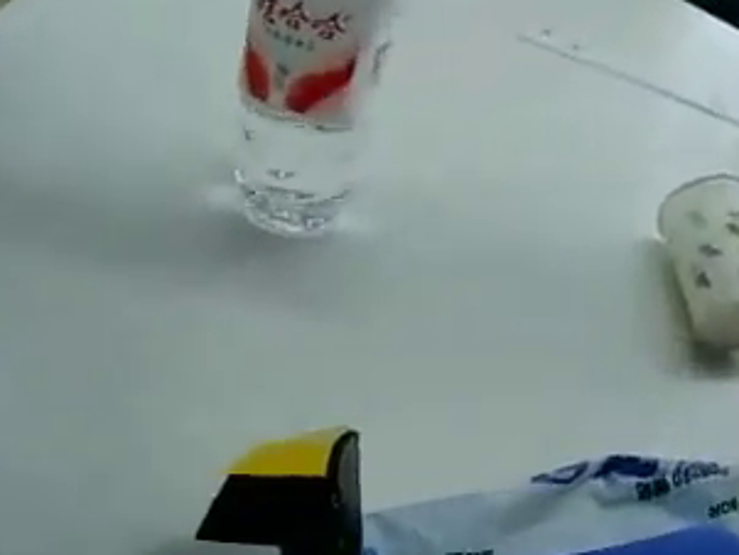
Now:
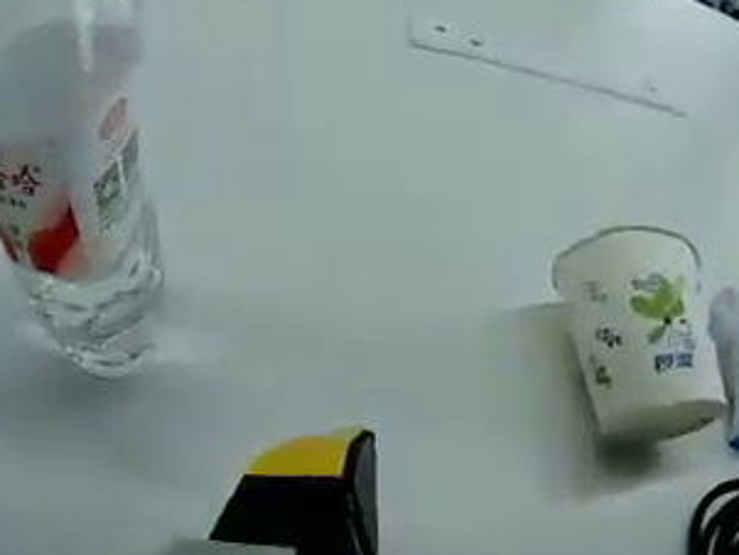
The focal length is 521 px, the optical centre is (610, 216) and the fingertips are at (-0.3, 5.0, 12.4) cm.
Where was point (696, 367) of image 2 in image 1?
out of view
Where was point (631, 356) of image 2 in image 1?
[726, 264]
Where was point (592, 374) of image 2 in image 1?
[692, 281]
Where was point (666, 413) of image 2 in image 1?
out of view
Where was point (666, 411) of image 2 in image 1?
out of view
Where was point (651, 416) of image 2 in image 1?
[738, 316]
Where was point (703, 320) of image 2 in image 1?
out of view
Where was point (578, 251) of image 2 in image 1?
[682, 192]
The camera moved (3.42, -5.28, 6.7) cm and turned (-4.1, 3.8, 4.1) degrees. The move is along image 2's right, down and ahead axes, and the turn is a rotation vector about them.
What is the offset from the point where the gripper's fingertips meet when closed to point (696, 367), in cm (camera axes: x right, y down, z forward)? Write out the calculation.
In image 1: out of view, so can't triangulate
Depth ≈ 19.7 cm
Right of the camera ≈ 3.3 cm
Down from the camera ≈ 5.9 cm
From the fingertips = (right, down, depth) − fingertips = (3.3, 5.9, 19.7) − (-0.3, 5.0, 12.4) = (3.6, 0.9, 7.3) cm
Between the fingers? no
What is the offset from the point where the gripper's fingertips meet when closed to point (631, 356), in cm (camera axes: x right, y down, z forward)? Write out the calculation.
In image 1: (726, 264)
Lens distortion: small
With the camera's turn undone = (726, 264) rotated by (4.1, -3.8, -4.1) degrees = (692, 219)
Disparity in y = 219 − 356 = -137 px
Pixels from centre = 219 − 216 = 3 px
Depth = (focal length × move down − pixels from centre × move ahead) ÷ disparity = (521 × (-5.28) − 3 × 6.7) ÷ (-137) = (-2750.88 − 20.1) ÷ (-137) = -2770.98 ÷ (-137) = 20.2 cm
Right of the camera ≈ 0.8 cm
Down from the camera ≈ 5.6 cm
From the fingertips = (right, down, depth) − fingertips = (0.8, 5.6, 20.2) − (-0.3, 5.0, 12.4) = (1.1, 0.6, 7.8) cm
Between the fingers? no
